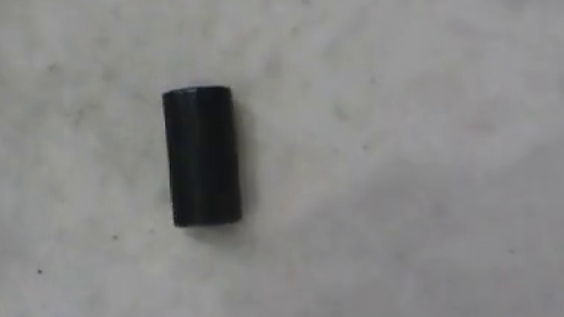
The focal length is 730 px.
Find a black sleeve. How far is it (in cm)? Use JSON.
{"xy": [203, 155], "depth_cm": 18.6}
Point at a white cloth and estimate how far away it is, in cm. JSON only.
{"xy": [482, 109], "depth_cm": 19.3}
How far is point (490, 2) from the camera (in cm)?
19.3
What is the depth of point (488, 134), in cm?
19.3
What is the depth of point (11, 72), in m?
0.203
